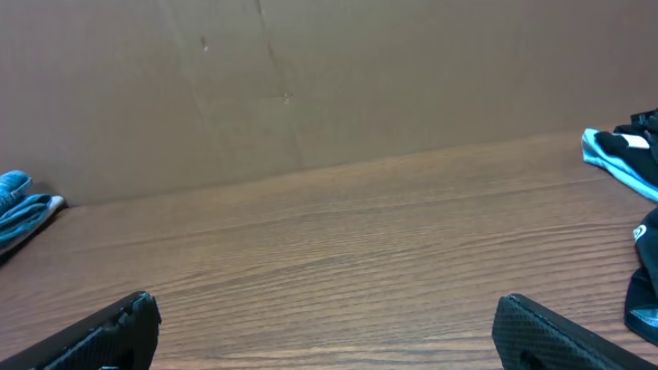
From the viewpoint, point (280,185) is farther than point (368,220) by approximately 14.4cm.
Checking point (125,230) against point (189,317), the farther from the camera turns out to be point (125,230).
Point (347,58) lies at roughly 55.1cm from the camera.
